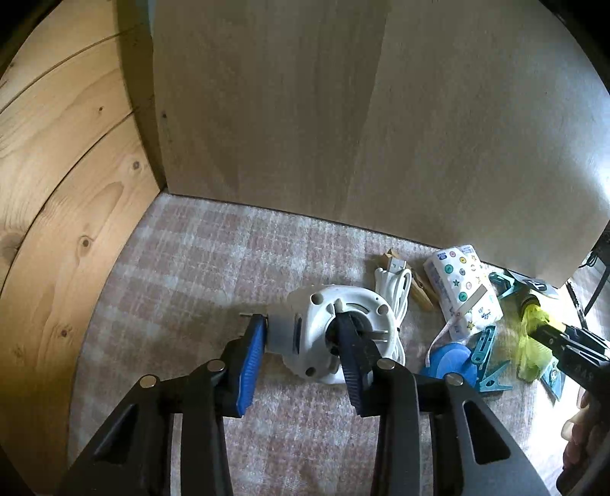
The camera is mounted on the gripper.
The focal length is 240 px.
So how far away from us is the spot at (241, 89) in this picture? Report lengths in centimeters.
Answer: 13.8 cm.
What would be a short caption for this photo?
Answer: Robot gripper around a white corded device
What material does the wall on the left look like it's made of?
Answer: light wooden planks with knots
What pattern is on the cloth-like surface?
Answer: a faded plaid check
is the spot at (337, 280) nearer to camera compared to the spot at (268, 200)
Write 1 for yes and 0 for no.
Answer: 1
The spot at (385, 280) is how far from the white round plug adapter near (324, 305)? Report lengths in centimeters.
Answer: 6.7 cm.
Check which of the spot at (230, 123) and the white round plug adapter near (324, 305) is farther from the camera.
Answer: The spot at (230, 123).
